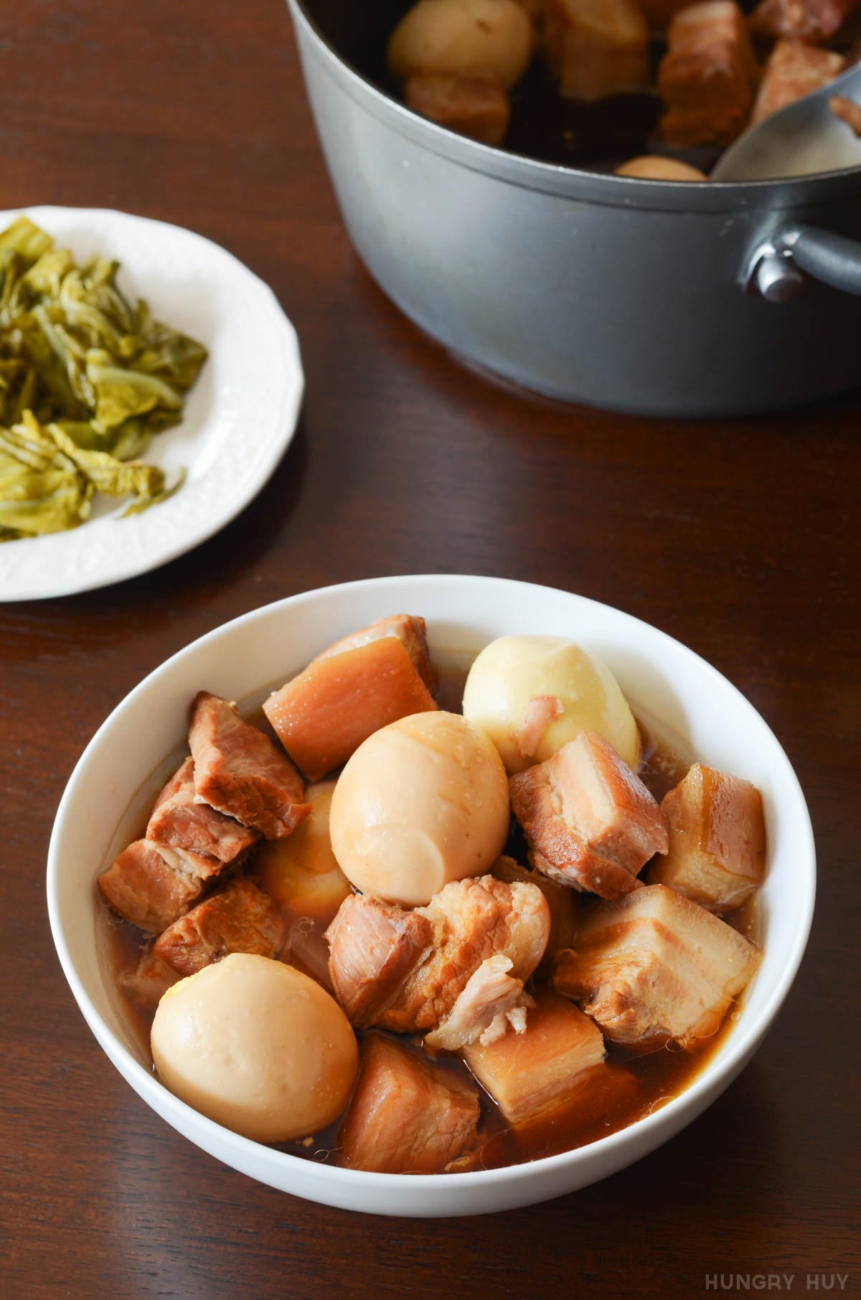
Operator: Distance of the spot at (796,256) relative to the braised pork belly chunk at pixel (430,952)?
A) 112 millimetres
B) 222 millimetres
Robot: B
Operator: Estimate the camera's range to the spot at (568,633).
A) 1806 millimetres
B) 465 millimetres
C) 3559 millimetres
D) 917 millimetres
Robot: B
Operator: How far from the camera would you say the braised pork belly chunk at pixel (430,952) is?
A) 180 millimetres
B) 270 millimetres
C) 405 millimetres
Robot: C
